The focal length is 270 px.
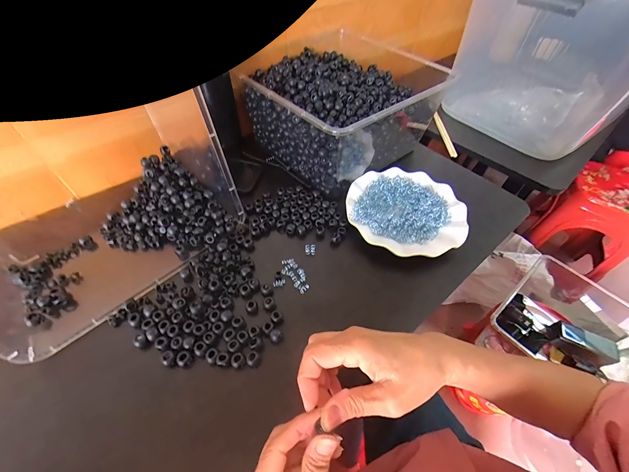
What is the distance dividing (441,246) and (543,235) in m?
1.12

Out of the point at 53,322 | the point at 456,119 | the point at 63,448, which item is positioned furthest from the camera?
the point at 456,119

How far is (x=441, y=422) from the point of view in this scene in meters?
0.44

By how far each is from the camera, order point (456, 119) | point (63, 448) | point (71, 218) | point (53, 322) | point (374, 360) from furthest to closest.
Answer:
point (456, 119), point (71, 218), point (53, 322), point (63, 448), point (374, 360)

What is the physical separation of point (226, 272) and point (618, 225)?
50.60 inches

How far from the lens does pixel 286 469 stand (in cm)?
23.2

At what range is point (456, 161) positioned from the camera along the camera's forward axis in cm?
57.3

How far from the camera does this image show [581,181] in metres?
0.95

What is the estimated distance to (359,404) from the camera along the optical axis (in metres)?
0.22

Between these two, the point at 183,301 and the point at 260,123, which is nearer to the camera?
the point at 183,301

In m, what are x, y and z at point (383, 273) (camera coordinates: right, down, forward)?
(0.107, 0.059, 0.428)

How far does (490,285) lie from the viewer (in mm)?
1014

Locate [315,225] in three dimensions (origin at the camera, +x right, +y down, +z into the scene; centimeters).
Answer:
(0.1, -1.6, 43.3)

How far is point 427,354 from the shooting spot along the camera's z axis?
0.763 ft

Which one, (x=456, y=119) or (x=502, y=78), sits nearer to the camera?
(x=456, y=119)

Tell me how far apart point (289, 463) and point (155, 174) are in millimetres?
405

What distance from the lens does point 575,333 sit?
717 millimetres

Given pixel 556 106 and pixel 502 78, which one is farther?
pixel 502 78

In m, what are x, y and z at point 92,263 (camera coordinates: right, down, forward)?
(-0.326, 0.040, 0.404)

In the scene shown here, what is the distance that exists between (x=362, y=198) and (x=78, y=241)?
42.6 centimetres

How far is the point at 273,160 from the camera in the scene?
54.1 cm

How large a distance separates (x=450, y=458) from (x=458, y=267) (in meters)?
0.23

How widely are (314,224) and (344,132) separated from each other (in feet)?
0.47
